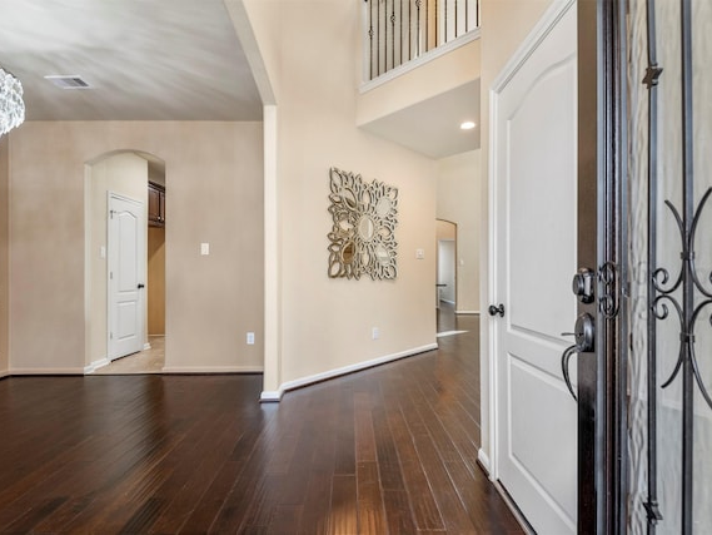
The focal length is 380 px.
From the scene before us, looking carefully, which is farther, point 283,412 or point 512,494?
point 283,412

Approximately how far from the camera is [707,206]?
633 mm

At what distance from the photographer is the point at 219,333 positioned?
3.89 metres

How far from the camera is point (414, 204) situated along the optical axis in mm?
4699

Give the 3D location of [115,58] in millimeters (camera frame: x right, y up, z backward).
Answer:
(-1753, 1524, -2734)

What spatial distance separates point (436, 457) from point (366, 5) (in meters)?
4.34

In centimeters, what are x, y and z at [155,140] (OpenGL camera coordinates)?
(-208, 131, -390)

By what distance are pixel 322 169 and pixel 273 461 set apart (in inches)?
98.7

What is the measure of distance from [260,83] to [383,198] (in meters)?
1.88

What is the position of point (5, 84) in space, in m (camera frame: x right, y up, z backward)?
(-2.24, 1.17, -2.40)

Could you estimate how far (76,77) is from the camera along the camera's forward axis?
9.79 ft

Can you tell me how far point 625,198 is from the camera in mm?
775

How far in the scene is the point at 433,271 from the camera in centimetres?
490

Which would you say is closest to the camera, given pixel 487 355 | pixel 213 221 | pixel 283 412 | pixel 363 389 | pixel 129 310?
pixel 487 355

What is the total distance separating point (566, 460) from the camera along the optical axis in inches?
49.4

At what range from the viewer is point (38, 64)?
110 inches

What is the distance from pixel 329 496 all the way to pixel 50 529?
113 cm

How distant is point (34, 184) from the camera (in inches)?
151

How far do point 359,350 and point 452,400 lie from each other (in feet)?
3.93

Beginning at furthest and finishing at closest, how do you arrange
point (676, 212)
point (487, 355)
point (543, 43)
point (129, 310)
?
point (129, 310)
point (487, 355)
point (543, 43)
point (676, 212)

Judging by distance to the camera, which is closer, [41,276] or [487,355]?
[487,355]

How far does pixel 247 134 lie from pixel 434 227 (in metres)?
2.58

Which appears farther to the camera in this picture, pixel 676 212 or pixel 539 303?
pixel 539 303
